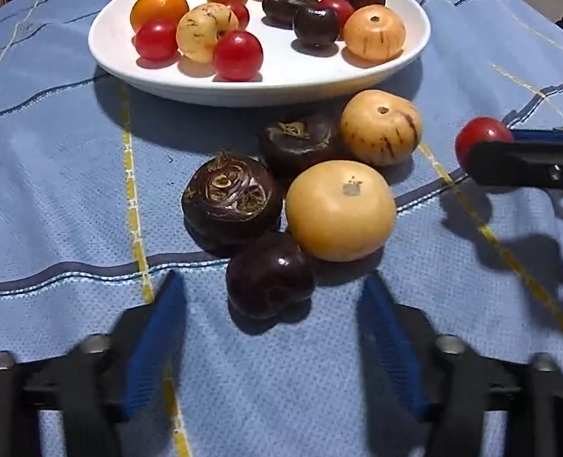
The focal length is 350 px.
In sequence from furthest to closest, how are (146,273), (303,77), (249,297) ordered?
(303,77)
(146,273)
(249,297)

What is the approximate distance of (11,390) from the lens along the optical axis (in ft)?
0.180

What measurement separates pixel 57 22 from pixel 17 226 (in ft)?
1.000

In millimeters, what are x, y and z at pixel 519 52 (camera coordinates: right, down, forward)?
(236, -164, 244)

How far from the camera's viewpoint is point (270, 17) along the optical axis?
232 millimetres

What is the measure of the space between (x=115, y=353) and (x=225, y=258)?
74mm

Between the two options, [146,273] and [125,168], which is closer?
[146,273]

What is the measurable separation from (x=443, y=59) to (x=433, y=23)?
5.8 centimetres

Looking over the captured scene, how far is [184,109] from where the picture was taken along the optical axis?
0.195 metres

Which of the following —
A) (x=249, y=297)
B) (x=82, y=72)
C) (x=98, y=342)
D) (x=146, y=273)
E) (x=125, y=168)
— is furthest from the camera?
(x=82, y=72)

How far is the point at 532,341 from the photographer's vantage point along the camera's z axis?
0.380 ft

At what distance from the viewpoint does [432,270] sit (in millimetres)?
140

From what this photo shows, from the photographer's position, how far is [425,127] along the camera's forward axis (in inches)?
7.44

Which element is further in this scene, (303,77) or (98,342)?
(303,77)

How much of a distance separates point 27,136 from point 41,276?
0.116 metres

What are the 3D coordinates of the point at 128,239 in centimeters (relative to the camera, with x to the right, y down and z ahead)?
(-6.9, 0.6, 14.7)

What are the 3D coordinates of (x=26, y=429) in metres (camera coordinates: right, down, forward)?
(-0.058, 0.049, 0.053)

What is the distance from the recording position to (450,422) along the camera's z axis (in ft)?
0.177

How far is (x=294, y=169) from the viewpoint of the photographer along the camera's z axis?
0.150m

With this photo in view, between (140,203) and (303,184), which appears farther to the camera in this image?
(140,203)

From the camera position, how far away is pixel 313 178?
12.7 cm

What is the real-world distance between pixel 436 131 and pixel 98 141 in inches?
8.03

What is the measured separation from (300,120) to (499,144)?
3.69 inches
